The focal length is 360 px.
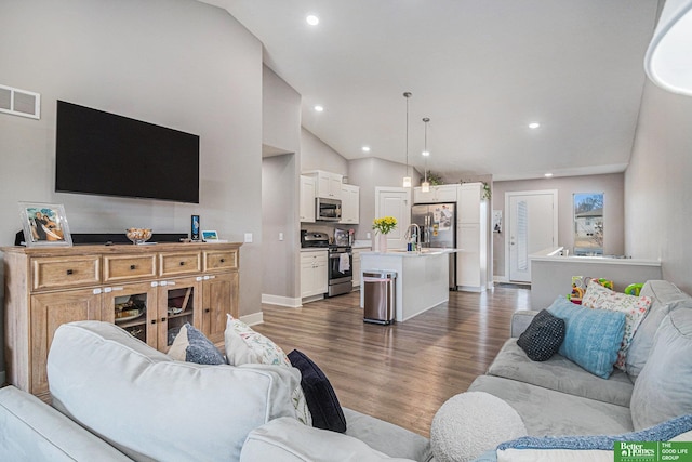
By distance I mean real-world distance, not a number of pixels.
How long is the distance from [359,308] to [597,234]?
5.74m

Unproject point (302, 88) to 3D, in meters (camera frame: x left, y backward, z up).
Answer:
(0.68, -5.57, 2.22)

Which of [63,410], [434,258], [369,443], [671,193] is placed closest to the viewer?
[63,410]

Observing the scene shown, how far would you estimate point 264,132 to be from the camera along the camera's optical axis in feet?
17.1

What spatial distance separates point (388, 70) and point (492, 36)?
4.39ft

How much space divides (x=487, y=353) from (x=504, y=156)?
14.9ft

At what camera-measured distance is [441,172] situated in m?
8.23

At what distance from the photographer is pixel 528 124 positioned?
18.2ft

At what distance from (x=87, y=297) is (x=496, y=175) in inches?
300

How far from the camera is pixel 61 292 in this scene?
8.19ft

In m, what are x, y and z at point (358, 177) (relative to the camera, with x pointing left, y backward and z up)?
(-0.27, -7.84, 1.16)

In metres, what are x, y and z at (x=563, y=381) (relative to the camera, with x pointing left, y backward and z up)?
(-1.11, -1.82, -0.77)

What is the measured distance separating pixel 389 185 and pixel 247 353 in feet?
23.2

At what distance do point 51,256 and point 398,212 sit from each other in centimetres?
605

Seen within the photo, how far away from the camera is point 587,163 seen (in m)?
6.73

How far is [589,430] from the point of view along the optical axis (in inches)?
53.1

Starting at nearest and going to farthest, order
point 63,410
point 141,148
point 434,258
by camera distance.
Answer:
1. point 63,410
2. point 141,148
3. point 434,258

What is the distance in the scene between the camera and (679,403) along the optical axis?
1.08 meters

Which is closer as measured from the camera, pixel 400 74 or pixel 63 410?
pixel 63 410

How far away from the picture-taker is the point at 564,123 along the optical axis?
539cm

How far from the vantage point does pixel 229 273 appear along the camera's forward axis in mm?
3797

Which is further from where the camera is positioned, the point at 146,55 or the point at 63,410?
the point at 146,55

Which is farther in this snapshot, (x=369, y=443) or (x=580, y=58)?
(x=580, y=58)
